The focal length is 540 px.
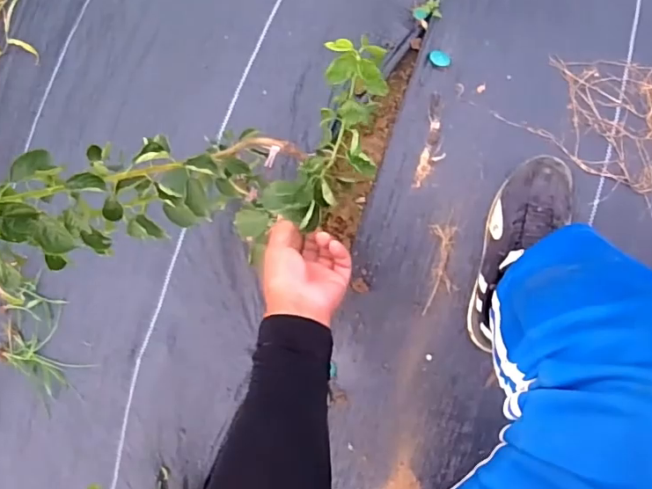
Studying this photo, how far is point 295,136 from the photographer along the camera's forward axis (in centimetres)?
73.5

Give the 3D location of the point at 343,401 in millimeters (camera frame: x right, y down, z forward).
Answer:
(22, 214, 717)

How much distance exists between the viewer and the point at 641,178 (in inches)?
25.50

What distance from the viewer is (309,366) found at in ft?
1.441

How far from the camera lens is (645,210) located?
0.647 m

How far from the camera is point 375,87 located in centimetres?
45.8

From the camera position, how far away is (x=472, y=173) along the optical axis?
0.699 m

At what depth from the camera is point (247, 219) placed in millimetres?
599

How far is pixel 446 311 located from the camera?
69.3 centimetres

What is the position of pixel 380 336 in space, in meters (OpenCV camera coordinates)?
(0.073, 0.123, 0.717)

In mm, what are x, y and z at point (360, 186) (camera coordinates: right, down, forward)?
(47, -79, 737)

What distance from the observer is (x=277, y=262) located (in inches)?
19.82
